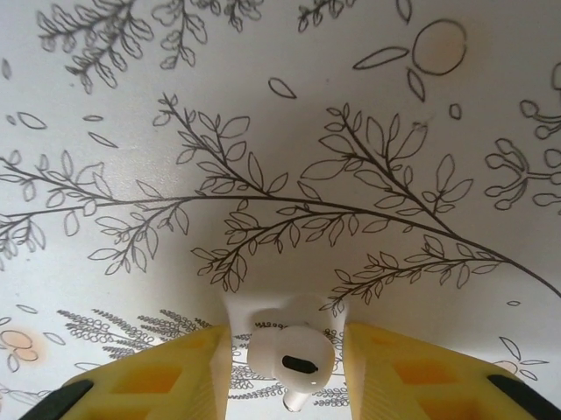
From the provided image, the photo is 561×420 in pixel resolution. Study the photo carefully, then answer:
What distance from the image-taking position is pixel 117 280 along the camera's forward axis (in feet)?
0.28

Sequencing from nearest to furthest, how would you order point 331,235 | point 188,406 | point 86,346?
point 188,406, point 331,235, point 86,346

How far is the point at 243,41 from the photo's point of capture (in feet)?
0.19

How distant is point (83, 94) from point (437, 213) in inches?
2.97

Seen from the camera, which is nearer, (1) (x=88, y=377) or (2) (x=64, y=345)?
(1) (x=88, y=377)

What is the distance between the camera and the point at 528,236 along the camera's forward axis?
75 mm

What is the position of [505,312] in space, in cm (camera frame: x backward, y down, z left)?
(-8.6, 2.6, -5.7)

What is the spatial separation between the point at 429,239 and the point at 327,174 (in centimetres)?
2.8

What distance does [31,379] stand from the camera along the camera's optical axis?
10.8 centimetres

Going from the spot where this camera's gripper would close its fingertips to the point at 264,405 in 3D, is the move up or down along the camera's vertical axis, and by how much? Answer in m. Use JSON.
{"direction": "down", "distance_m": 0.028}

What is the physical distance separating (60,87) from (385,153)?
0.209ft

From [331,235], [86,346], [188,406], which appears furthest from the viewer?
[86,346]

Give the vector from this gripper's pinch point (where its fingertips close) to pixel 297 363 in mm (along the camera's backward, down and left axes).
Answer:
(13, 1, -2)

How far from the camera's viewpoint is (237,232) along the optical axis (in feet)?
0.26

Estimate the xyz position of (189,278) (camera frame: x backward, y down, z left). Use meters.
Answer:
(-0.085, 0.017, 0.023)

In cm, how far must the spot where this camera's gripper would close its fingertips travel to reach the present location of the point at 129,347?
4.7

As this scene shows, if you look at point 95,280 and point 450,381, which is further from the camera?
point 95,280

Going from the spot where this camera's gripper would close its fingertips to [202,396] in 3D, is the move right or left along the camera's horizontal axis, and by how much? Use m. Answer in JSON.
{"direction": "left", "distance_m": 0.016}

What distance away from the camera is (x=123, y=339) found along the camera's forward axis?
97 mm

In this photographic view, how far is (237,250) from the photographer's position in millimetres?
81

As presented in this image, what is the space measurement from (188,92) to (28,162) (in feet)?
0.13

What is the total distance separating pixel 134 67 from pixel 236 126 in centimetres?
2.1

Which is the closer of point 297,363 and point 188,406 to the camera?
point 188,406

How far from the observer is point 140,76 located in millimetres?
63

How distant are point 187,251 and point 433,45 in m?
0.07

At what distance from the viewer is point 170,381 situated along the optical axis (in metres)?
0.07

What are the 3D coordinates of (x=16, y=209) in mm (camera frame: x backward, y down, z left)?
(-78, 0, 61)
